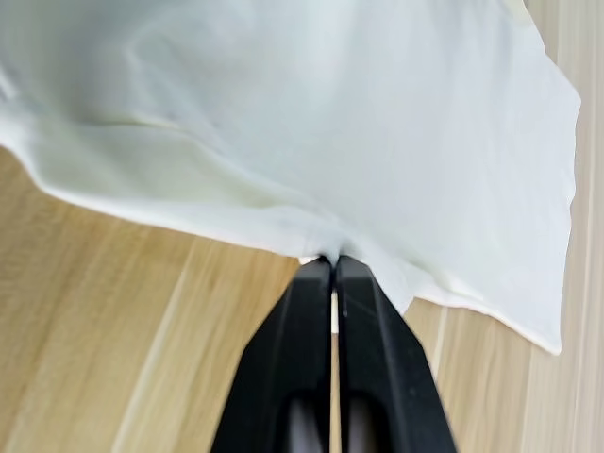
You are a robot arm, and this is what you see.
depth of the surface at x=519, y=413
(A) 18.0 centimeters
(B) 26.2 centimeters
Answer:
B
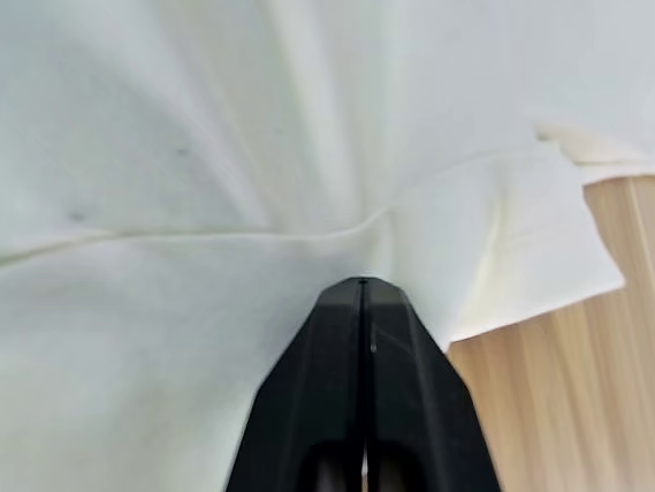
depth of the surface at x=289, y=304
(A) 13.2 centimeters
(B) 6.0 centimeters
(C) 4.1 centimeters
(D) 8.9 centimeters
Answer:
D
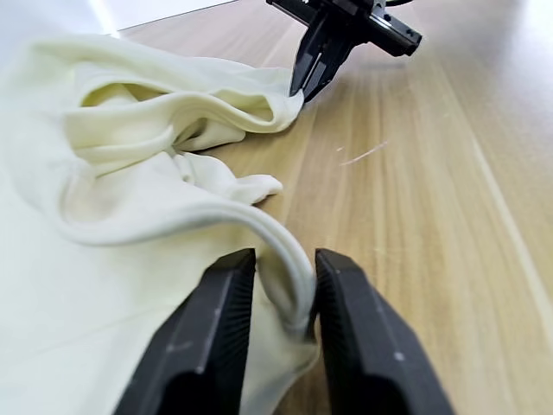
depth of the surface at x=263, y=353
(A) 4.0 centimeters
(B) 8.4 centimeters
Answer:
B
